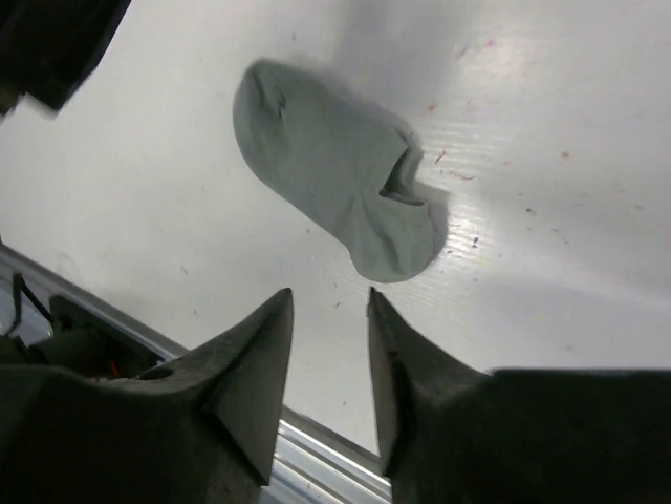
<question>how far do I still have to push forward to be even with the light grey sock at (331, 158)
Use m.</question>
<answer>0.134 m.</answer>
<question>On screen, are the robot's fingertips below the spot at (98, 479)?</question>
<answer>No.</answer>
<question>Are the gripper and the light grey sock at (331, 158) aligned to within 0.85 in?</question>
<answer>No.</answer>
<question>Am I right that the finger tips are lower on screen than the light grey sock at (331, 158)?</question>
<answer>Yes.</answer>
